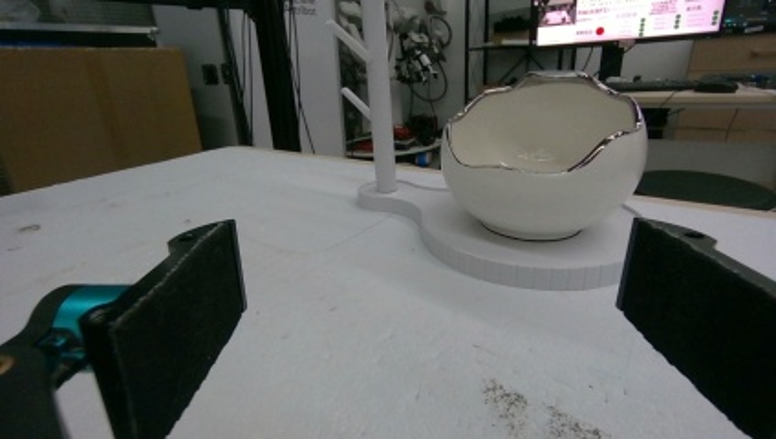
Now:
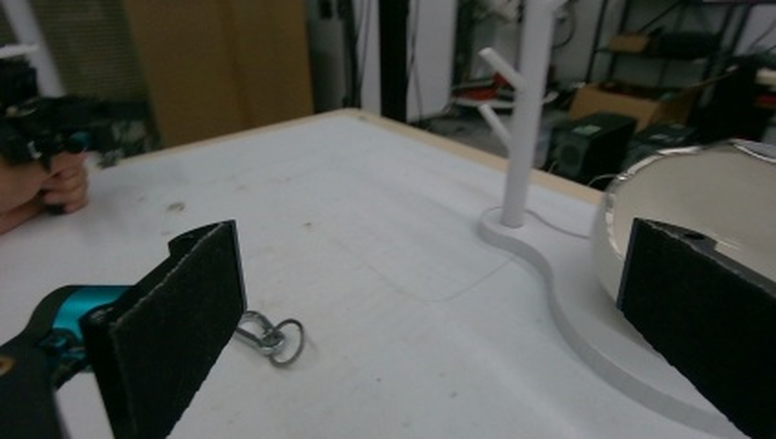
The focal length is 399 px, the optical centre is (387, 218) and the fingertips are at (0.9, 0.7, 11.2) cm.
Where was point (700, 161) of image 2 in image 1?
[513, 96]
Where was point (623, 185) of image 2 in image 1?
[461, 120]
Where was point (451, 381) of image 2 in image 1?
[330, 300]
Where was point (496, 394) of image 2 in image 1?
[374, 301]
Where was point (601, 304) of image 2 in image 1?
[465, 226]
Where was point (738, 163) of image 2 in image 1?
[541, 91]
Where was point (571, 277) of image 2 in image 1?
[438, 212]
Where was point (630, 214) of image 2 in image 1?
[474, 149]
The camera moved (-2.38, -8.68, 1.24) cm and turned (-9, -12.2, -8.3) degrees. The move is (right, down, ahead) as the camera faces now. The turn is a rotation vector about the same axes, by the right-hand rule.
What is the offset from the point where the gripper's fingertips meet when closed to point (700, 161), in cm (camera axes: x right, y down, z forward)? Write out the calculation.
Same point in image 1: (513, 96)
Lens distortion: small
Without the rotation = (513, 96) rotated by (9, 12.2, 8.3) degrees = (652, 36)
Disparity in y = 36 − 161 = -125 px
Pixels from centre = 36 − 218 = -182 px
Depth = (focal length × move down − pixels from centre × move ahead) ÷ disparity = (399 × (-8.68) − (-182) × 1.24) ÷ (-125) = (-3463.32 − (-225.68)) ÷ (-125) = -3237.64 ÷ (-125) = 25.9 cm
Right of the camera ≈ 20.5 cm
Down from the camera ≈ -3.7 cm
Offset = (right, down, depth) − fingertips = (20.5, -3.7, 25.9) − (0.9, 0.7, 11.2) = (19.6, -4.4, 14.7) cm
If I closed now, would that point be between the fingertips? no
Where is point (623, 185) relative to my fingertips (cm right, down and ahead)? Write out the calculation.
Same point in image 1: (461, 120)
Lens distortion: small
Without the rotation = (461, 120) rotated by (9, 12.2, 8.3) degrees = (581, 61)
Disparity in y = 61 − 185 = -124 px
Pixels from centre = 61 − 218 = -157 px
Depth = (focal length × move down − pixels from centre × move ahead) ÷ disparity = (399 × (-8.68) − (-157) × 1.24) ÷ (-124) = (-3463.32 − (-194.68)) ÷ (-124) = -3268.64 ÷ (-124) = 26.4 cm
Right of the camera = (x − centre x) × depth ÷ focal length = (623 − 387) × 26.4 ÷ 399 = 15.6 cm
Down from the camera = (y − centre y) × depth ÷ focal length = (185 − 218) × 26.4 ÷ 399 = -2.2 cm
Offset = (right, down, depth) − fingertips = (15.6, -2.2, 26.4) − (0.9, 0.7, 11.2) = (14.7, -2.9, 15.2) cm
If I closed now, would that point be between the fingertips? no
